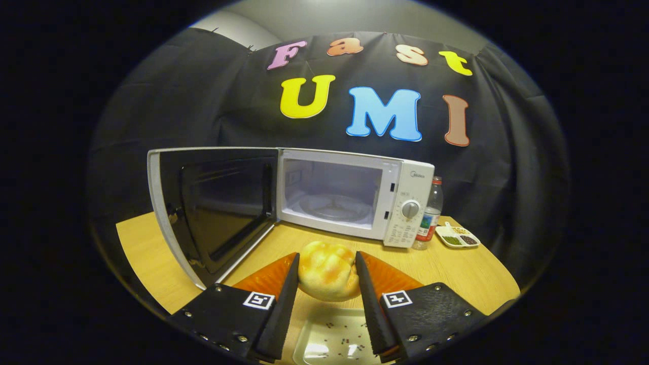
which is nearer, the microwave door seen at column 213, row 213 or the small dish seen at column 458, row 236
Should be the microwave door.
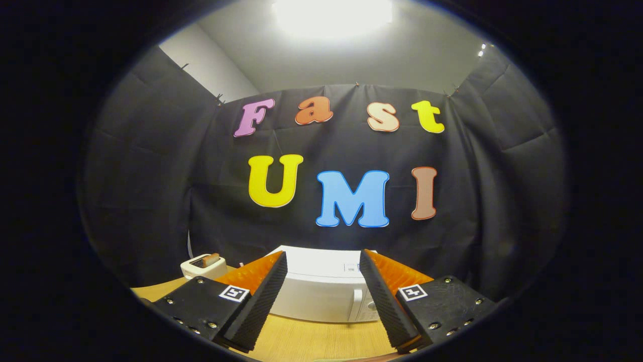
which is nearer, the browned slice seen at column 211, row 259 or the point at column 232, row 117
Should be the browned slice seen at column 211, row 259.
